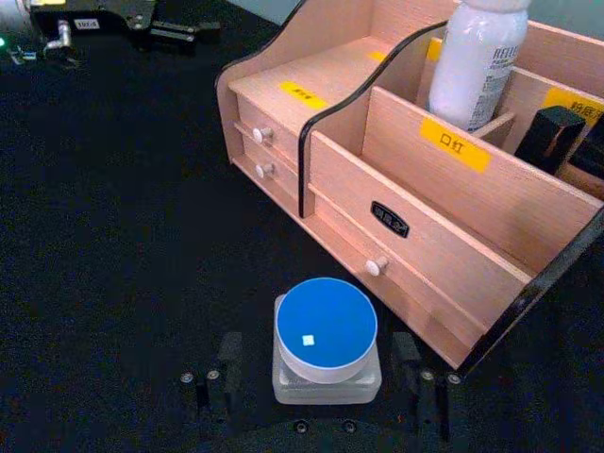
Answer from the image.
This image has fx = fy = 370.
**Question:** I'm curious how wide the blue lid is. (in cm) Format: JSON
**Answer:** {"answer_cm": 5.3}

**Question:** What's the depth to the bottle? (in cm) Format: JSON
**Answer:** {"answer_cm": 20.6}

